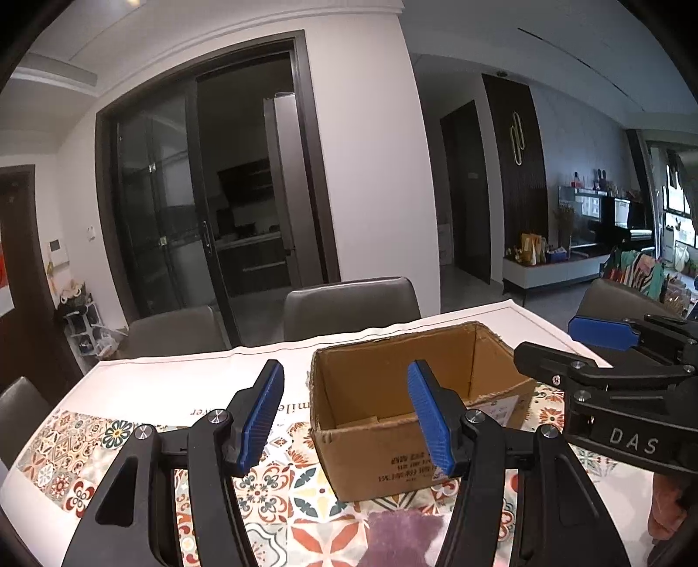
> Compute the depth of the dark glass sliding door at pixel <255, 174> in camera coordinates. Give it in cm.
Close to 310.1cm.
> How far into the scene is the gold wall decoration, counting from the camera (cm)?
Around 184.9cm.
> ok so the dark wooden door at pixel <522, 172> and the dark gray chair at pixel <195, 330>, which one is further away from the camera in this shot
It would be the dark wooden door.
